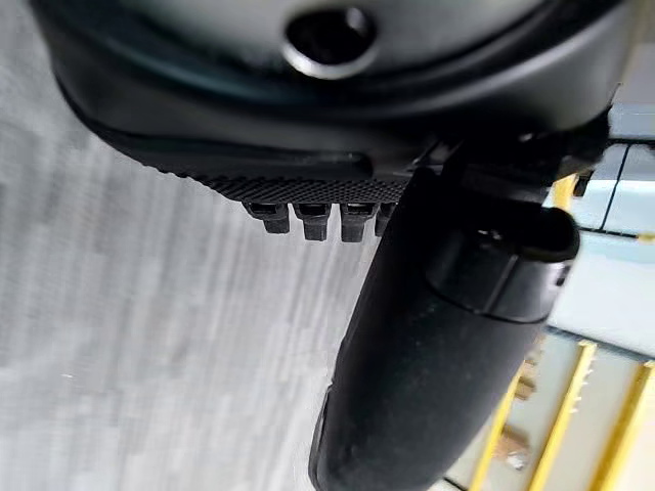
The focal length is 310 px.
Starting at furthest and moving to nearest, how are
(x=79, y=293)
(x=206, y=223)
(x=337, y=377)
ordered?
(x=206, y=223), (x=79, y=293), (x=337, y=377)

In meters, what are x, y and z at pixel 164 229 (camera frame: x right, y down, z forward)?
(-0.364, -0.057, 0.624)

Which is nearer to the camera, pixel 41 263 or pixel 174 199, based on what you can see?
pixel 41 263

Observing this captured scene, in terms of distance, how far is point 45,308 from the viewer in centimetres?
50.5

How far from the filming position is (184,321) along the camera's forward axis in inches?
28.75

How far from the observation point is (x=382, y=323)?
62 millimetres

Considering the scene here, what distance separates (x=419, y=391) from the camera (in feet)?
0.209

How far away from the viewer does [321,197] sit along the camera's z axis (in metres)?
0.104

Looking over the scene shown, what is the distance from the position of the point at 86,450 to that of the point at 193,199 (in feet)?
1.856

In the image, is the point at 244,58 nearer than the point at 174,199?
Yes

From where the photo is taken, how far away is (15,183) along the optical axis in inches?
17.12

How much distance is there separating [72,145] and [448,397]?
2.078ft

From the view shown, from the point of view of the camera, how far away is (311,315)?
1.175 m

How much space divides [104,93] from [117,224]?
0.626 metres

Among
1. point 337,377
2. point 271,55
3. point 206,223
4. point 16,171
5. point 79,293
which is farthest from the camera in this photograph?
point 206,223

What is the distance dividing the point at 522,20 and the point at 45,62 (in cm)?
63.2

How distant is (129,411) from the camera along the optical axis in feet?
2.257

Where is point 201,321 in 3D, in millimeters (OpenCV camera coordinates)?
(-357, 159, 770)

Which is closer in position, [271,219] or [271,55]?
[271,55]

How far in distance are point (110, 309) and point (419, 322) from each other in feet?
2.317

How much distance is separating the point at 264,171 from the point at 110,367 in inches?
29.81

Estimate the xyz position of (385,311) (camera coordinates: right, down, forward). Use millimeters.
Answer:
(8, 11, 62)

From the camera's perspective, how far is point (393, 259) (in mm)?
60
